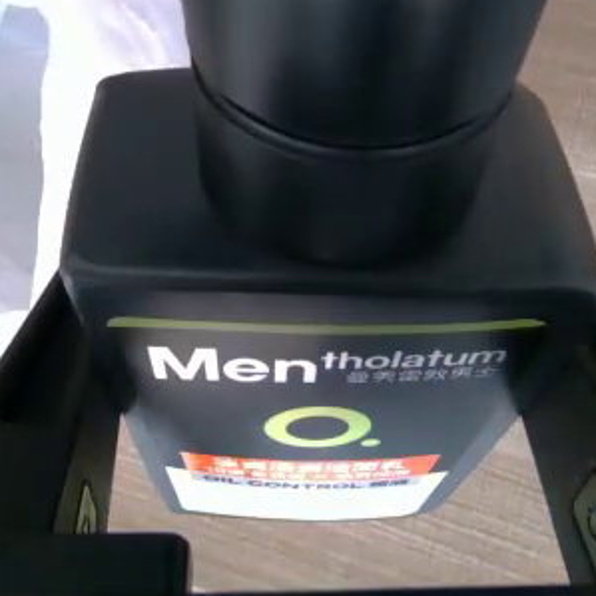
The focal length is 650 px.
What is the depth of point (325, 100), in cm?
6.1
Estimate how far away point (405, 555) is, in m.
0.332
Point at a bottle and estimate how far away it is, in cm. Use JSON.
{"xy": [335, 278], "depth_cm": 7.8}
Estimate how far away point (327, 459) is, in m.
0.115
